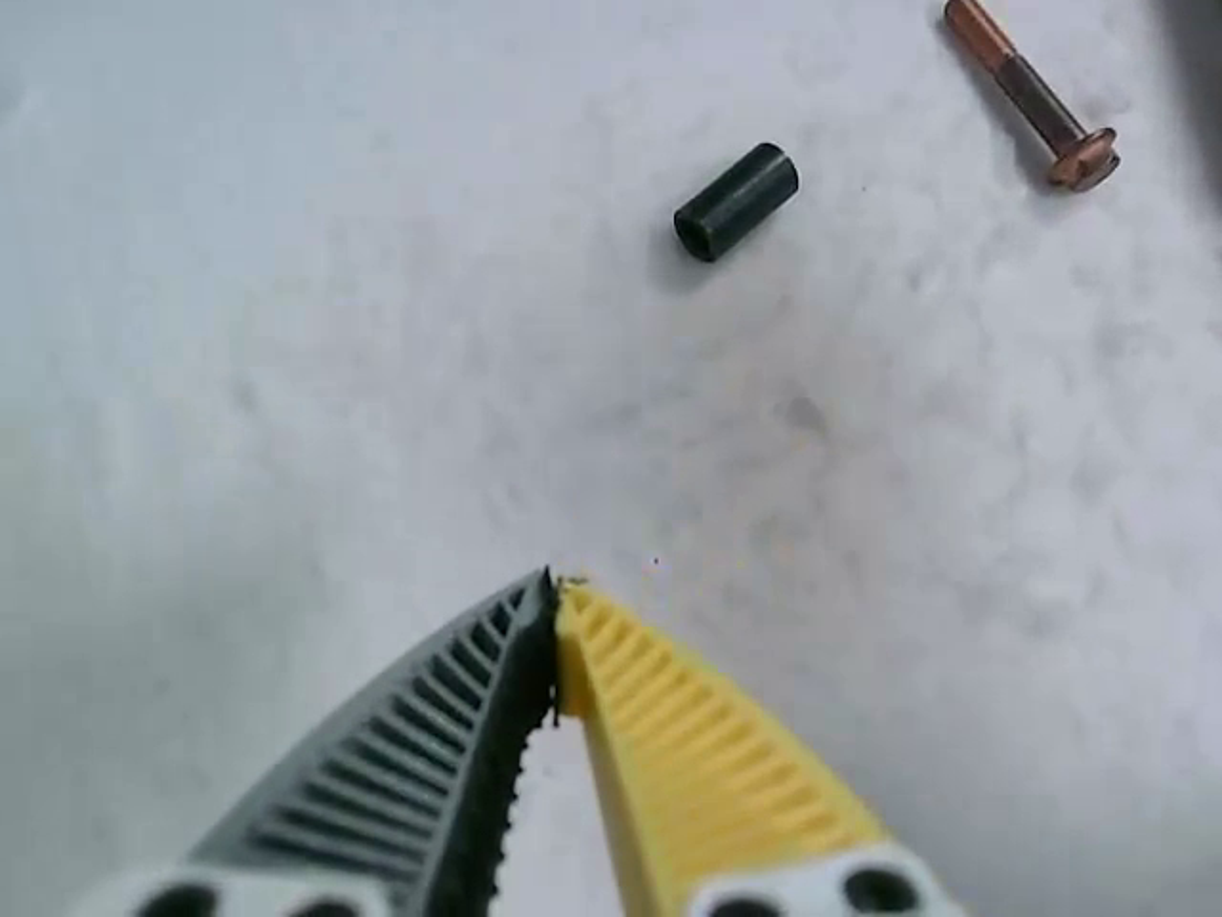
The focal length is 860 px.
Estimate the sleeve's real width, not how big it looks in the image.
1.7 centimetres.
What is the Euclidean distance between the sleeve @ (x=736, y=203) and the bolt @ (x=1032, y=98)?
10.2 centimetres.
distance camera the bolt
26.2 centimetres.
